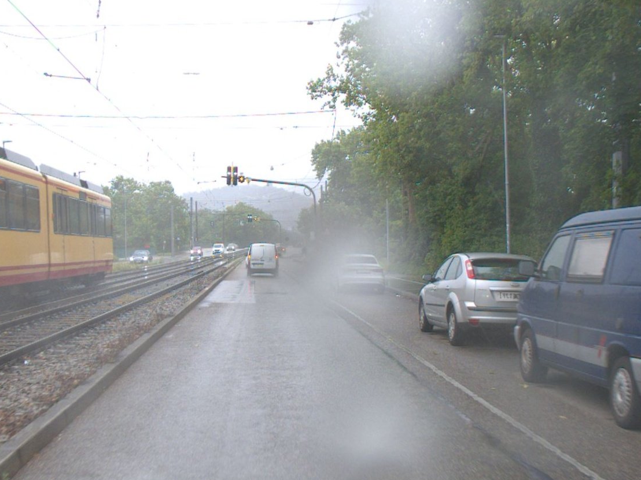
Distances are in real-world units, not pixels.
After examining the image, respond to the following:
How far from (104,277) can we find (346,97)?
88.5ft

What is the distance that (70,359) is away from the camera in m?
12.2

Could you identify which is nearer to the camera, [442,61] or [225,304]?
[225,304]

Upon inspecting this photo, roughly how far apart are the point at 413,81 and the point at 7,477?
118 feet

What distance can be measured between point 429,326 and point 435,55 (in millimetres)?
24805

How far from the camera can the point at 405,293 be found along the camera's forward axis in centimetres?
3280

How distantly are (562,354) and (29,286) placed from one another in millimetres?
17825

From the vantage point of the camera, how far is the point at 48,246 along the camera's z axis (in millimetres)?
25586

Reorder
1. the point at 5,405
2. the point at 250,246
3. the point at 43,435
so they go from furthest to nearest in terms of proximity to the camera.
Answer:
the point at 250,246 > the point at 5,405 > the point at 43,435

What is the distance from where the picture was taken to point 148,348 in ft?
45.8

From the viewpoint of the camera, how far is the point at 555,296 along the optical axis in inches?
420

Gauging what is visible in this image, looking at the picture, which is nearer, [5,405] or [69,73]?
[5,405]

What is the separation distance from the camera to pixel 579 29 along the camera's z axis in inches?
930

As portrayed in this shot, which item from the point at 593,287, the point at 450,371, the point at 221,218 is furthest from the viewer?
the point at 221,218

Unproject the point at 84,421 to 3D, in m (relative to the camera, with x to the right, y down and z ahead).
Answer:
(-2.07, 1.53, 8.12)

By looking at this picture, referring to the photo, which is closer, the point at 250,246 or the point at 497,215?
the point at 497,215

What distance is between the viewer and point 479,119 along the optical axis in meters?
45.5

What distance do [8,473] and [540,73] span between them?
31798 mm

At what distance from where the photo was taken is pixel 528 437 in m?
7.87

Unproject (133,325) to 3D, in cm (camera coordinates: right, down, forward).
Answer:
(-349, 153, 1733)

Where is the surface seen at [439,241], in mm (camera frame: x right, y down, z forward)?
(5886, 85, 46717)

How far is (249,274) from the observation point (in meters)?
50.8

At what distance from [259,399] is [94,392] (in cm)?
168
